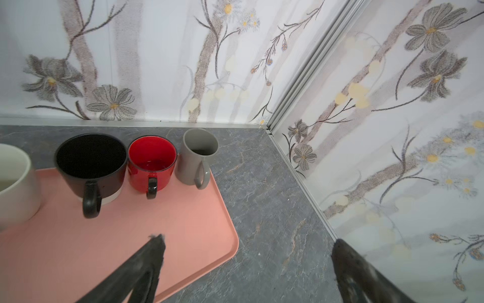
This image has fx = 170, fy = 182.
Question: Seen from the wrist camera, if the gripper carried a box over to the red mug at (151, 162), which way would the gripper move, right or left?
Answer: left

Question: With a barrier placed midway between the upright grey mug at (194, 157) and the black mug at (90, 162), which side of it in the image, left or right, would the arm reach to grab the black mug at (90, 162)?
Answer: left

Question: Moving a pointer rightward across the image, is the upright grey mug at (194, 157) reached after the black mug at (90, 162)?
Answer: yes

Question: If you cut the picture in two and binned the half without the part of the pink tray at (131, 236), which half, right or left, did you bin?
Answer: right

